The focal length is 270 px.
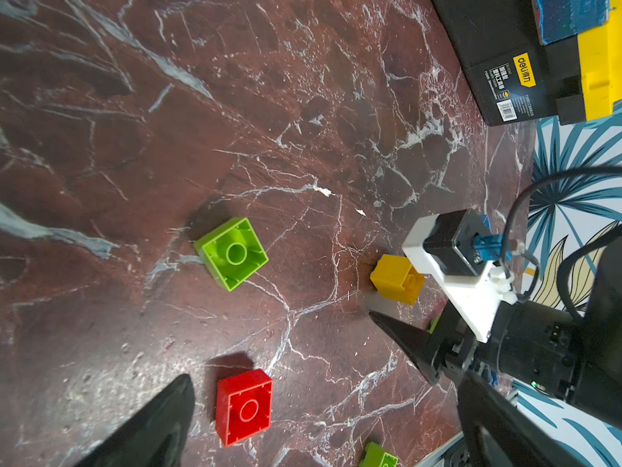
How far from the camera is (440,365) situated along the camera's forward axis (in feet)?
0.704

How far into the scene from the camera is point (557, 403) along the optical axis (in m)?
0.613

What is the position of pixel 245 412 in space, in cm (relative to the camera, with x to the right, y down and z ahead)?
(-4.3, 11.1, 18.3)

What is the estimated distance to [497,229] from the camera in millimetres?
529

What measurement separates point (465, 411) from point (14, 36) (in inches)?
9.18

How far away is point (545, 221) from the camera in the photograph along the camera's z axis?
676 mm

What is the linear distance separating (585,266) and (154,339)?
2.846ft

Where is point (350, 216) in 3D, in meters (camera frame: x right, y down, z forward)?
(0.040, -0.015, 0.263)

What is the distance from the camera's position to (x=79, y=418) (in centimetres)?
14.8

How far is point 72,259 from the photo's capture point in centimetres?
14.3

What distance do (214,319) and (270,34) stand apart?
7.78 inches

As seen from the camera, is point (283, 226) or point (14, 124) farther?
point (283, 226)

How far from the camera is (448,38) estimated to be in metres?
0.366

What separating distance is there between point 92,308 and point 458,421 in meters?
0.538

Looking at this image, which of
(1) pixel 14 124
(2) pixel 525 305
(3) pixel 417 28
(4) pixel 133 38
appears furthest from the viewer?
(3) pixel 417 28

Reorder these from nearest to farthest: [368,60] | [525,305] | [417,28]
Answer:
[525,305] → [368,60] → [417,28]

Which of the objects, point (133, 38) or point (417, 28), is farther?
point (417, 28)

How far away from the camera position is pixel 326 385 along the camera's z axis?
0.833ft

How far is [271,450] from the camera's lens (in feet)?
0.723

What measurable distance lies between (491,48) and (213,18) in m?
0.364

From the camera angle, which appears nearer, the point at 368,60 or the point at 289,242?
the point at 289,242

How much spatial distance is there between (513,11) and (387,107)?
0.621 ft

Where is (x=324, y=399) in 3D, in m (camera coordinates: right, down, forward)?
(0.014, 0.146, 0.254)
